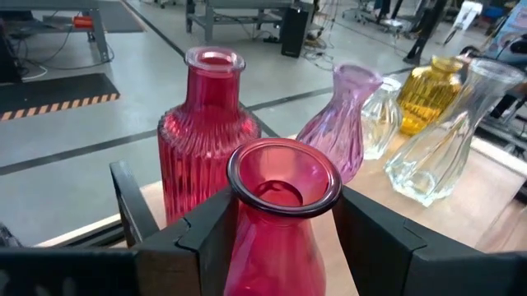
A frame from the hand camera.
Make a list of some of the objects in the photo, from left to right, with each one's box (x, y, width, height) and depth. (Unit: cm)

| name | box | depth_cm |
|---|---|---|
| black floor mat | [0, 73, 119, 48] | 189.4 |
| black floor mat | [99, 1, 45, 32] | 339.6 |
| gray metal workbench | [186, 0, 108, 42] | 311.6 |
| black speaker | [281, 3, 31, 55] | 324.6 |
| purple glass vase | [296, 64, 87, 120] | 20.6 |
| clear glass vase | [361, 77, 42, 83] | 27.4 |
| clear glass vase | [385, 58, 140, 148] | 24.7 |
| yellow glass bottle | [397, 57, 66, 79] | 32.1 |

